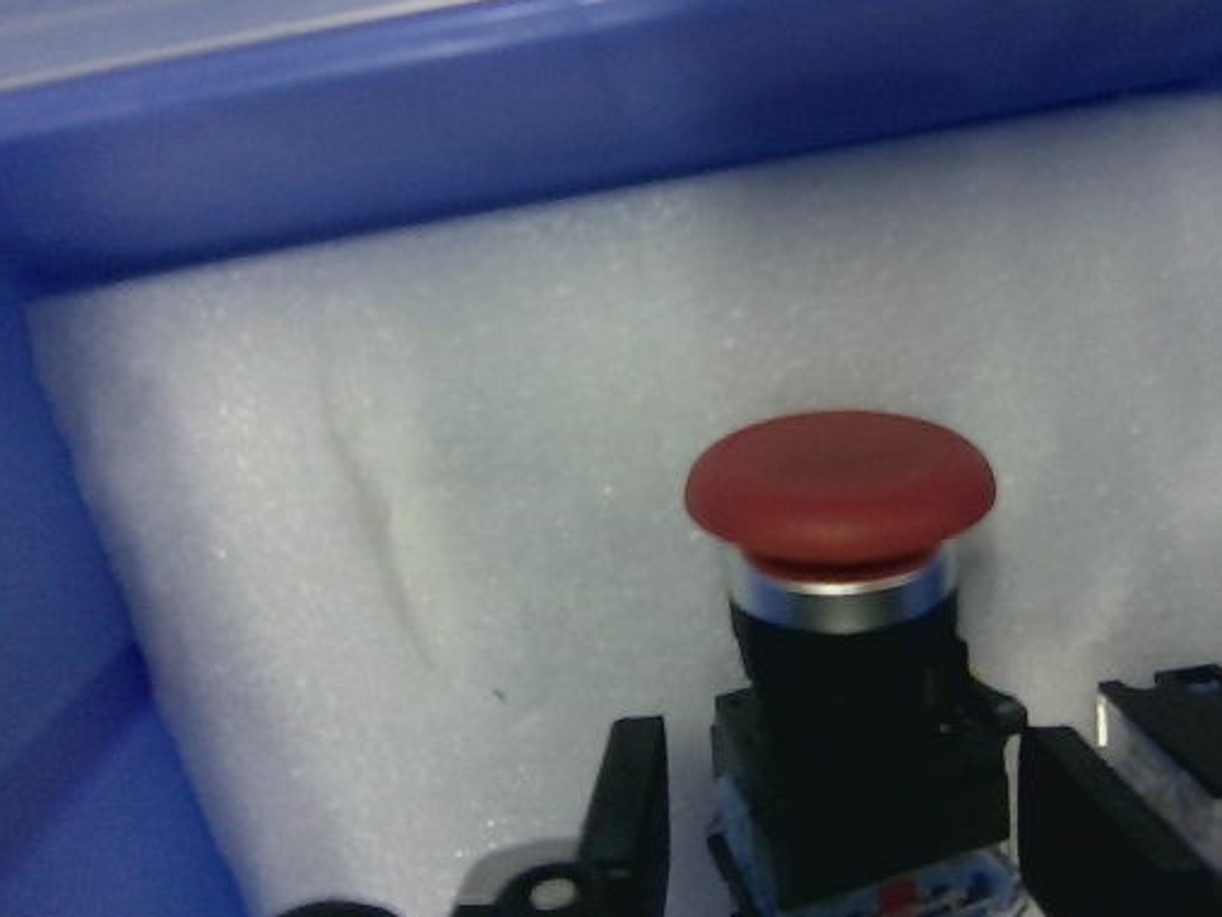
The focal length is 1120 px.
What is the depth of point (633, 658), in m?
0.16
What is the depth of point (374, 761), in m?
0.16
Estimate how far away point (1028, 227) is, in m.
0.15
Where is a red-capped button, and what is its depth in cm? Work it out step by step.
Pixel: (852, 494)
Opposite edges: (686, 495), (994, 495)
Size in pixels = 994 − 686 = 308 px
Actual size ≈ 3.9 cm
Depth = focal length × actual size ÷ size in pixels = 1120 × 3.9 ÷ 308 = 14.2 cm
